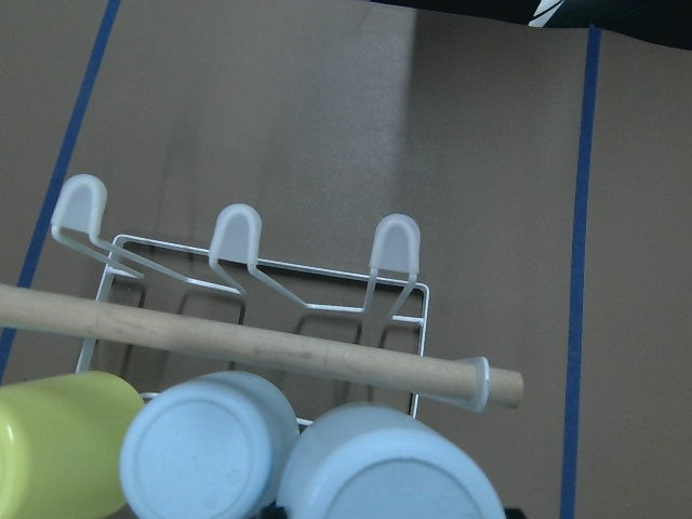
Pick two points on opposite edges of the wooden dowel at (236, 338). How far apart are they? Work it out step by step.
Actual size: about 1.3 cm
Edges: (233, 360), (239, 325)
Size in the image = sqrt((239 - 233)^2 + (360 - 325)^2) = 36 px
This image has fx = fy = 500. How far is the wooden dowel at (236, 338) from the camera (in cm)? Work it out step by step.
Distance from the camera = focal length * actual size / size in the image = 500 * 1.3 / 36 = 18.1 cm
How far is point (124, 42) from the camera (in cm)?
40.8
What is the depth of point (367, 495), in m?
0.153
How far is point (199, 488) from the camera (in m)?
0.184
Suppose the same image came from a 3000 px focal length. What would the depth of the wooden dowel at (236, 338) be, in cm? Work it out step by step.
Distance from the camera = focal length * actual size / size in the image = 3000 * 1.3 / 36 = 108.3 cm
